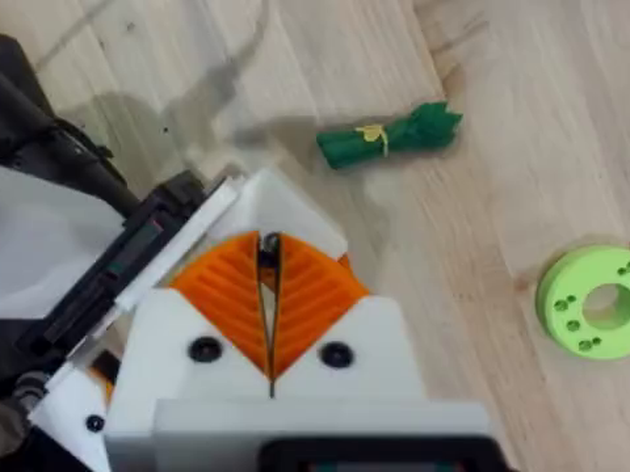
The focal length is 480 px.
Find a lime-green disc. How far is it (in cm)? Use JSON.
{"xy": [604, 333], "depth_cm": 36.5}
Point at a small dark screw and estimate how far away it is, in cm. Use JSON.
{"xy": [336, 353], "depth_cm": 12.9}
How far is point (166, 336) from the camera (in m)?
0.132
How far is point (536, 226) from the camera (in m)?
0.375
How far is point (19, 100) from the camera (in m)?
0.211
